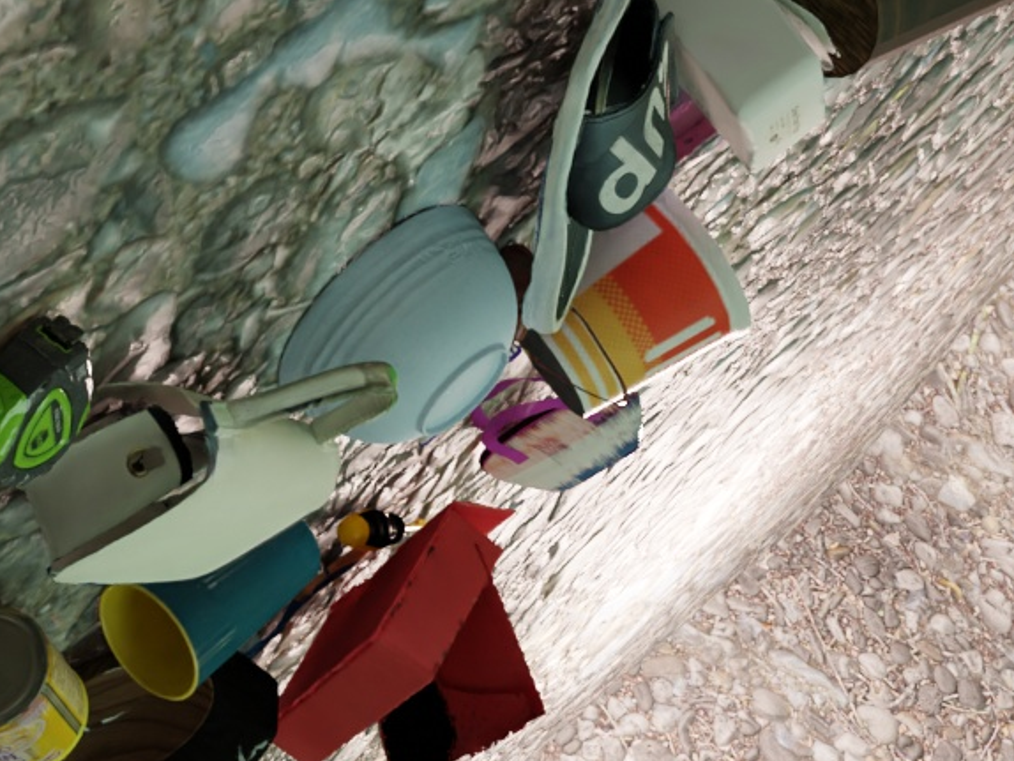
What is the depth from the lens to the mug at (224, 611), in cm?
96.1
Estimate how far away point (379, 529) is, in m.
1.194
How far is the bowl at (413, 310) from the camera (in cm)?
90.4
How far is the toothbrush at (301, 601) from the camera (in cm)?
120.7
